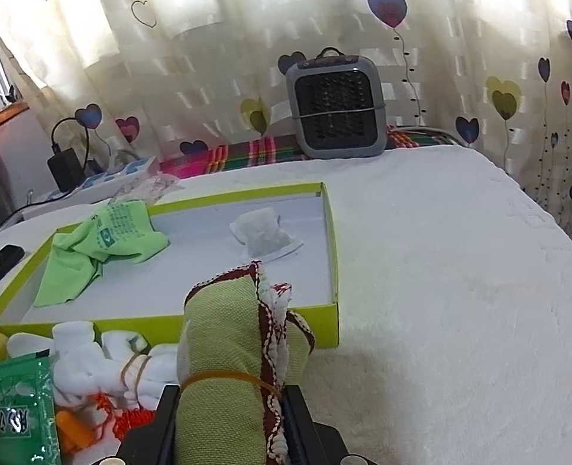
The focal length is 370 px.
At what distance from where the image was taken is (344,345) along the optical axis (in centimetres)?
19.8

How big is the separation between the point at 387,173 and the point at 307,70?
159 millimetres

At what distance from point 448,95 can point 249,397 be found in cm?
57.2

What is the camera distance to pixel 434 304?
216 millimetres

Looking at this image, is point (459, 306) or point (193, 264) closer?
point (459, 306)

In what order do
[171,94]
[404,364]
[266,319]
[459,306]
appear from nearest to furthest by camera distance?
[266,319]
[404,364]
[459,306]
[171,94]

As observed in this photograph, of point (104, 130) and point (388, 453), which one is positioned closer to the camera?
point (388, 453)

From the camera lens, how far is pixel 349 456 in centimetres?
7.3

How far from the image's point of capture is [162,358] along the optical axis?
0.174 m

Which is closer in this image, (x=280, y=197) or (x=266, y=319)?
(x=266, y=319)

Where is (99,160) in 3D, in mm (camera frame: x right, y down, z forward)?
(-322, -141, 581)

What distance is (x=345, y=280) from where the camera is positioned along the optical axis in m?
0.247

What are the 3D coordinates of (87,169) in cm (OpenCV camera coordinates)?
(-34.6, -12.8, 58.0)

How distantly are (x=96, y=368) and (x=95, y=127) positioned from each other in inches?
19.79

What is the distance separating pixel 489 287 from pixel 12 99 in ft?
2.665

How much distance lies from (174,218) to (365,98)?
0.887ft

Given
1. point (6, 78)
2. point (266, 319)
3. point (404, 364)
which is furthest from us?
point (6, 78)

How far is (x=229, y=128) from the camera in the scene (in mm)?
592

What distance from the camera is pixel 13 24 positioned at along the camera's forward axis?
1.346ft

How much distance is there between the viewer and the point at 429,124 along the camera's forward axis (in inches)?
22.91

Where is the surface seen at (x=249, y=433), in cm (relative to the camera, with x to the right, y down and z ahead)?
(-0.8, 5.1, 8.3)

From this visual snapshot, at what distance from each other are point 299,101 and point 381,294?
297 mm

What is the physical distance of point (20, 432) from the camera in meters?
0.132
